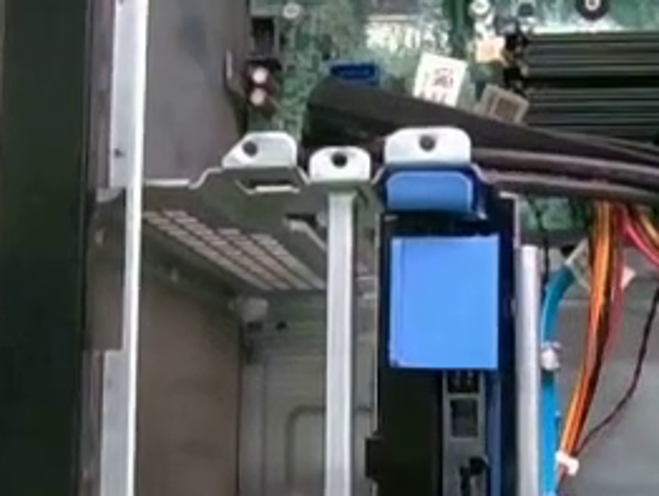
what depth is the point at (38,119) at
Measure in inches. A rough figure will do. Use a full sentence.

The z-distance from the camera to the point at (38,119) is 8 in.

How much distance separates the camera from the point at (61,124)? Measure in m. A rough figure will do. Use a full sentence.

The depth of the point at (61,124) is 0.20 m.

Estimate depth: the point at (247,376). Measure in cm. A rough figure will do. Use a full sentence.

Seen from the camera, the point at (247,376) lies at a depth of 36 cm.

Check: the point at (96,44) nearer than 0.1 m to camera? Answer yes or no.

no

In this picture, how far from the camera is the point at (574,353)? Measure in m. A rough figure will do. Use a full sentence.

The point at (574,353) appears at a camera distance of 0.34 m.

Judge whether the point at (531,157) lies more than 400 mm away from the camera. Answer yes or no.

no

